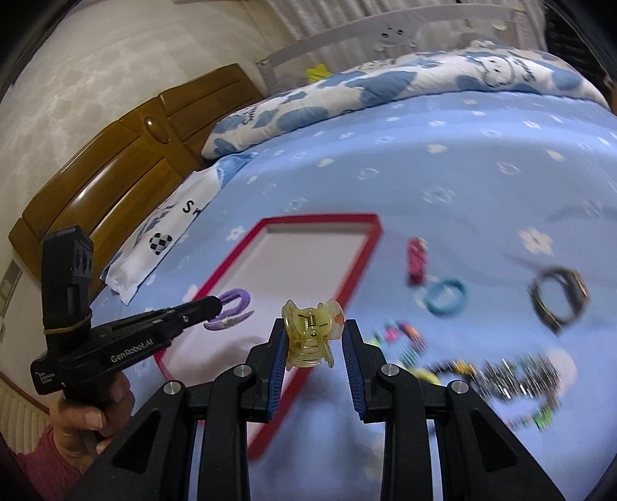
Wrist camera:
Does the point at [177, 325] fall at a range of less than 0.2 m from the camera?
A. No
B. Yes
B.

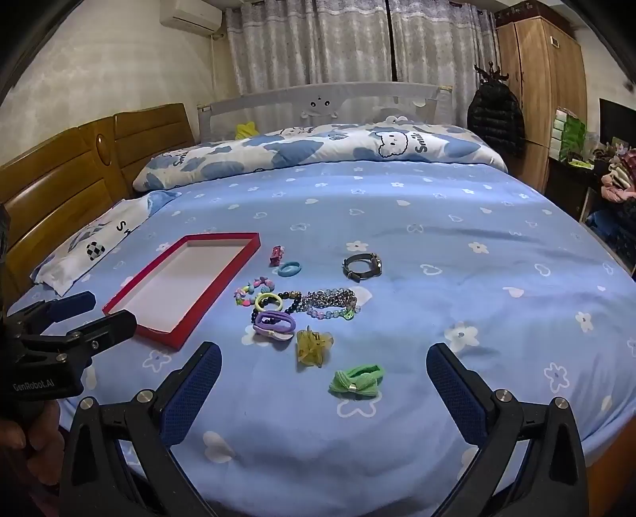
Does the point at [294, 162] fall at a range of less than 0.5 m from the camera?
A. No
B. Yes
A.

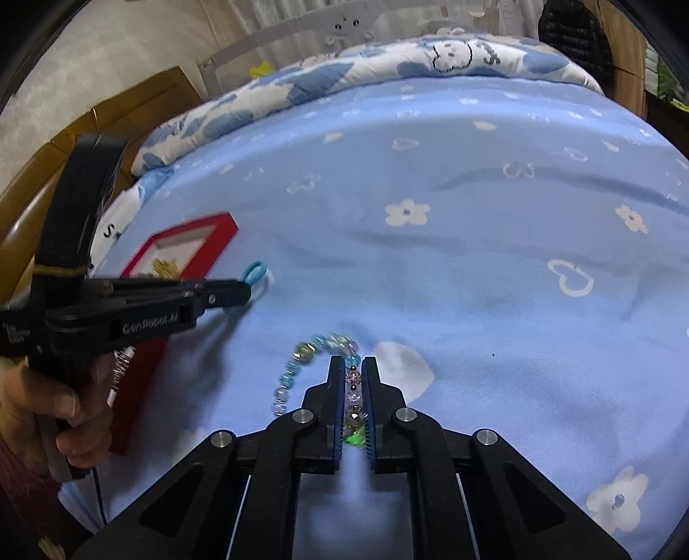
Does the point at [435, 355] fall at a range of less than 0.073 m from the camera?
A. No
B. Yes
A.

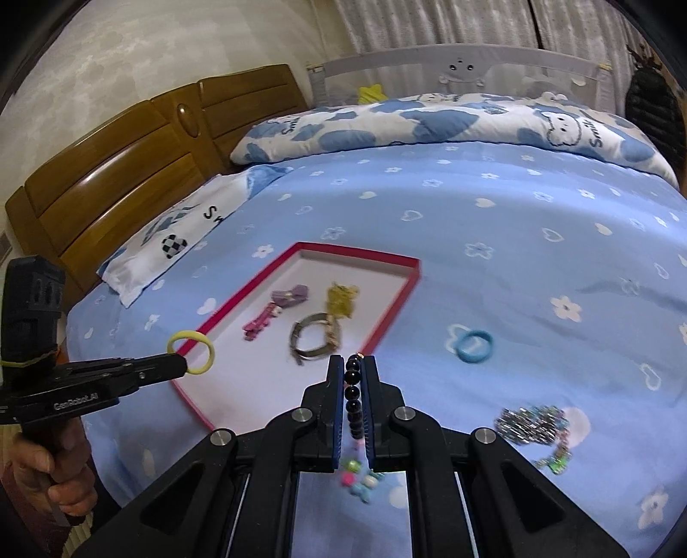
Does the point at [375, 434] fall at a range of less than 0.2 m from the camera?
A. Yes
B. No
A.

